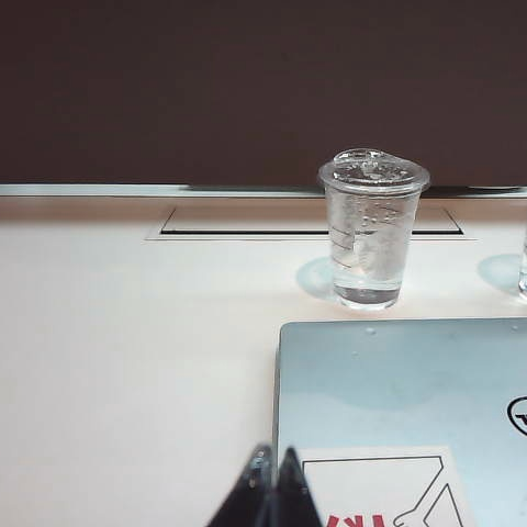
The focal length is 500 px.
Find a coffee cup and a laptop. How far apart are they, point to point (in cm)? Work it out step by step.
Coffee cup: at (371, 235), depth ≈ 42.2 cm
Laptop: at (460, 383), depth ≈ 34.0 cm
Offset in the image plane ≈ 11.8 cm
Depth offset = 42.2 - 34.0 = 8.2 cm
Straight-line distance = √(offset in the image plane² + depth offset²) = √(11.8² + 8.2²) = 14.4 cm
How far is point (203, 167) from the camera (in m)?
0.708
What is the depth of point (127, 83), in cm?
64.5
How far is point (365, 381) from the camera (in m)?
0.340
